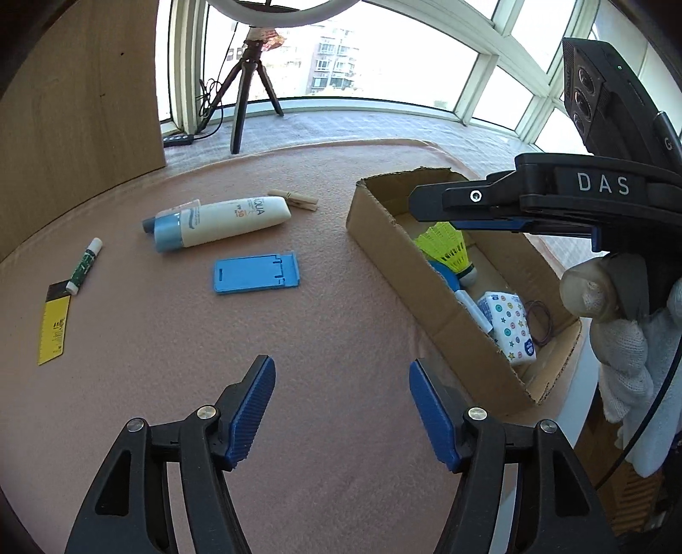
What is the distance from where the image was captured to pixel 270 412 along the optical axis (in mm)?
172

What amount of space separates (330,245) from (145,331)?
0.202 metres

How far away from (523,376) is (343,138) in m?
0.473

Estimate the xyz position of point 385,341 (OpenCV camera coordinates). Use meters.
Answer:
(0.037, 0.044, 0.223)

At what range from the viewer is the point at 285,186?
31.4cm

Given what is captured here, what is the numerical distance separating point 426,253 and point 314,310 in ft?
0.443

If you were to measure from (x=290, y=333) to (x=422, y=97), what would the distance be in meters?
0.861

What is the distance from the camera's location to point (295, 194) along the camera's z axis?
0.290 m

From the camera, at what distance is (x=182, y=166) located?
0.311m

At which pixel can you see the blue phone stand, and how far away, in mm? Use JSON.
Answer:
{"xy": [255, 276], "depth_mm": 227}

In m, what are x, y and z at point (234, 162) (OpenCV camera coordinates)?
(-0.157, -0.187, 0.326)

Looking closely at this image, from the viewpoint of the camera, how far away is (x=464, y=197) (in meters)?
0.104

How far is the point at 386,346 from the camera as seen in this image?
0.221 meters

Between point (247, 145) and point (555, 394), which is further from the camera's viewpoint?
point (247, 145)

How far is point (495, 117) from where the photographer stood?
91.6 centimetres

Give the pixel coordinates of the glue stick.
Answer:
(84, 266)

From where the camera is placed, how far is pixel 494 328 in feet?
0.707

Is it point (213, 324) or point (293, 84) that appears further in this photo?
point (293, 84)

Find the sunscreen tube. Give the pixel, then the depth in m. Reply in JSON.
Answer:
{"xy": [222, 222], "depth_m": 0.230}

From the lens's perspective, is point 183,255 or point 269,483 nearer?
point 269,483
